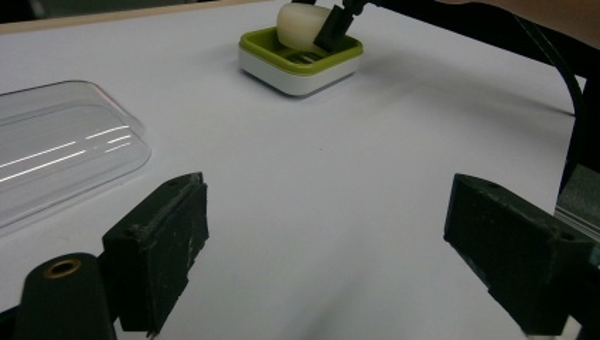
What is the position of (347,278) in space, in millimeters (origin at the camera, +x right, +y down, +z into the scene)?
(28, 63, 180)

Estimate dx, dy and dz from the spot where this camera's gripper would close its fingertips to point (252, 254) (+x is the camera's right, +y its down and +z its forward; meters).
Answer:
(-0.038, 0.042, 0.068)

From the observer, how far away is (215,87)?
0.308 metres

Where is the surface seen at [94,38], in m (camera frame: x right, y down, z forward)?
(-0.229, -0.146, 0.338)

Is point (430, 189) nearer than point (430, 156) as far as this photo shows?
Yes

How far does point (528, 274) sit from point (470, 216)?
0.068ft

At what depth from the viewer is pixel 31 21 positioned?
13.37 inches

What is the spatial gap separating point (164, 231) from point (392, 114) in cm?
29.8

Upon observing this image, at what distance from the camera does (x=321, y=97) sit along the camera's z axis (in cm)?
32.8

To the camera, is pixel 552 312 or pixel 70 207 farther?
pixel 70 207

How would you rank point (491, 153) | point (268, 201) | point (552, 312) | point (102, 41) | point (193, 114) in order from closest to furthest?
point (552, 312)
point (268, 201)
point (193, 114)
point (491, 153)
point (102, 41)

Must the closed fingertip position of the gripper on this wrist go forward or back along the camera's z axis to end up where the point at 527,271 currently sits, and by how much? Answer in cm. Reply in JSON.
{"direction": "back", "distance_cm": 4.2}

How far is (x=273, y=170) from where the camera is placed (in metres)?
0.235

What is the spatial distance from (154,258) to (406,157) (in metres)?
0.247

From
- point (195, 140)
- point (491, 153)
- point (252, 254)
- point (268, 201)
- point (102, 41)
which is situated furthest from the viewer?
point (102, 41)

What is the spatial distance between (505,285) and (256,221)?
0.146 meters

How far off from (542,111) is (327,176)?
348 millimetres

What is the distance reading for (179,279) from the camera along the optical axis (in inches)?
3.06

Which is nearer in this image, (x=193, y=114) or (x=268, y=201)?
(x=268, y=201)

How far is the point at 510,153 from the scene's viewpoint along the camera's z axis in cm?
31.0

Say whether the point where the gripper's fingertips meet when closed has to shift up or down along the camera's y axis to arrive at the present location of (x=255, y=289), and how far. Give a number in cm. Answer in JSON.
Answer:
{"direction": "down", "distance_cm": 5.7}

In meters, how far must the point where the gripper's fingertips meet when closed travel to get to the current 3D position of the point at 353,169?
0.142

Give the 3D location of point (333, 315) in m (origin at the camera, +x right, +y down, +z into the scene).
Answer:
(0.018, 0.077, 0.163)

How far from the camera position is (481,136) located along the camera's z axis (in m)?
0.325

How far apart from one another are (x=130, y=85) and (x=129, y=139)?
8.6 cm

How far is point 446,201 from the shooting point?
0.242m

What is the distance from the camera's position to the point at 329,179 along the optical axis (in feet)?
0.781
